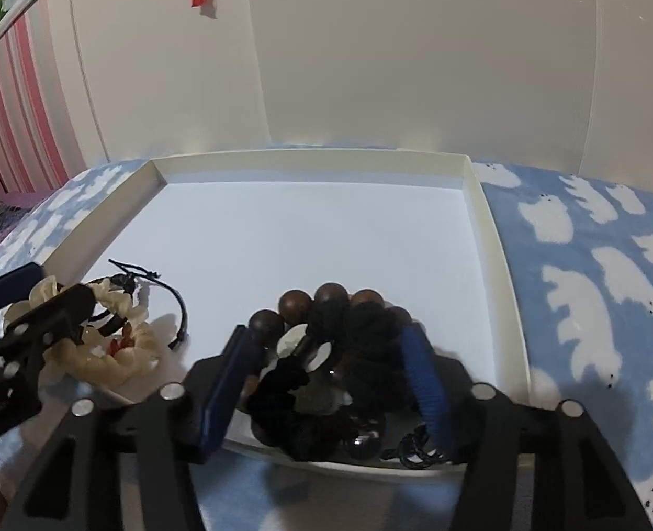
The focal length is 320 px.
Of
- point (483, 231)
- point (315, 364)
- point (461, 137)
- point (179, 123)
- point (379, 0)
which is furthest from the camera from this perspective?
point (179, 123)

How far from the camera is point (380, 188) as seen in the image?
0.273 metres

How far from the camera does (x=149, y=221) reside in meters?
0.275

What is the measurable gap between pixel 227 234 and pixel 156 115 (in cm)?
27.6

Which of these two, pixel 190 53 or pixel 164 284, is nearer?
pixel 164 284

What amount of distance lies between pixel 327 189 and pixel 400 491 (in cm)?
23.8

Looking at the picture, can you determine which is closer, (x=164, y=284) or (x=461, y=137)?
(x=164, y=284)

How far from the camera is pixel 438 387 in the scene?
80mm

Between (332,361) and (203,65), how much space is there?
14.59 inches

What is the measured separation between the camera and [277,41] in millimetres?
284

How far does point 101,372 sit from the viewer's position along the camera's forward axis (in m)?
0.120

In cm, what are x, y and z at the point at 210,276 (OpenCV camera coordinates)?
(-8.0, 0.8, 21.3)

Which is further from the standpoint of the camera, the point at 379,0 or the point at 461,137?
the point at 461,137

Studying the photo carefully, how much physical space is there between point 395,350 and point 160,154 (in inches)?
17.69

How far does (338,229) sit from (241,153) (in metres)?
0.131

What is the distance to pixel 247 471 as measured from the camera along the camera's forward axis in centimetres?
11.9

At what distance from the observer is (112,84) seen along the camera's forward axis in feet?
1.131

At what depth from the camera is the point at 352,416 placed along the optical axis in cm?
10.7

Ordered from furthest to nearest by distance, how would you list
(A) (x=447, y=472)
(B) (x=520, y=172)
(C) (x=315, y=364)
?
(B) (x=520, y=172) → (C) (x=315, y=364) → (A) (x=447, y=472)

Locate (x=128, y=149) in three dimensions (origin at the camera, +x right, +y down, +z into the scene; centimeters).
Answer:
(-31.8, -18.0, 41.9)

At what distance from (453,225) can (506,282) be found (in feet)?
0.303

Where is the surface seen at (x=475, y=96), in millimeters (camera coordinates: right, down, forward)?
(162, -179, 285)

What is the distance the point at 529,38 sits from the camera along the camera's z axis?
22.3 cm
